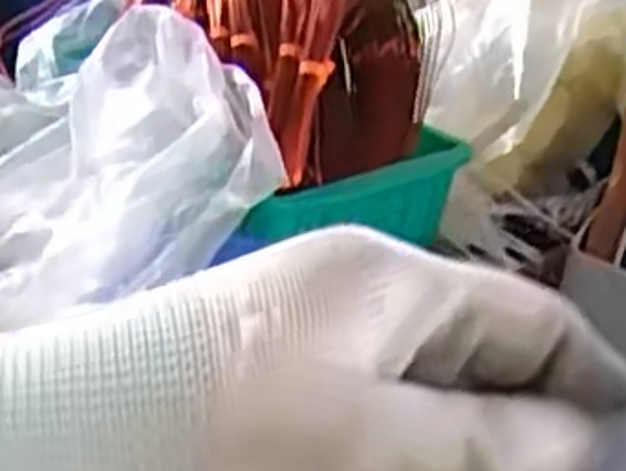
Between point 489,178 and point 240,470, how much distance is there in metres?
0.545

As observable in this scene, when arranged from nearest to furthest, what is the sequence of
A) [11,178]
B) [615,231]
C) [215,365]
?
[215,365], [11,178], [615,231]

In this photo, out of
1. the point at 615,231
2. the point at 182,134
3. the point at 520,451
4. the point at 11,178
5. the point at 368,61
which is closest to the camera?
the point at 520,451

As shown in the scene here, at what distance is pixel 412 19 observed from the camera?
0.716 meters

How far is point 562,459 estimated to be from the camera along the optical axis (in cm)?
23.6

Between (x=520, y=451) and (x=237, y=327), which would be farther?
(x=520, y=451)

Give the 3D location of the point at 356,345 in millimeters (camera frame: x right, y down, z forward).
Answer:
(8, 21, 226)

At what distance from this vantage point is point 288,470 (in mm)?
205

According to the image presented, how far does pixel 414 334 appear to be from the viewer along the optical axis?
23.3cm

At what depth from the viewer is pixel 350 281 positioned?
231mm

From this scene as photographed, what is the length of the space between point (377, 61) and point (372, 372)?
522 mm

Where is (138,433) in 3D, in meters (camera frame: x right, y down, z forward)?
(-0.031, 0.035, 0.204)

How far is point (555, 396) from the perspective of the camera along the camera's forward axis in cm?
24.4

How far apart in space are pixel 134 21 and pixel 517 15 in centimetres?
24.4

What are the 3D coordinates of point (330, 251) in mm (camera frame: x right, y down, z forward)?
(3, 3, 234)

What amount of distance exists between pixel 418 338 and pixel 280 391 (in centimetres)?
3.9

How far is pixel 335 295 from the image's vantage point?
22.7 cm

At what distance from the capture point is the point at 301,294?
0.731ft

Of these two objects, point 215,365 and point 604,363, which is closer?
point 215,365

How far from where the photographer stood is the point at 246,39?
0.652m

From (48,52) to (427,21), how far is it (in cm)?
23.6

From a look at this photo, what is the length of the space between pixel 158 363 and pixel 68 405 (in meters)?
0.018

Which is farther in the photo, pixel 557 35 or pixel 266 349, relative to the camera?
pixel 557 35
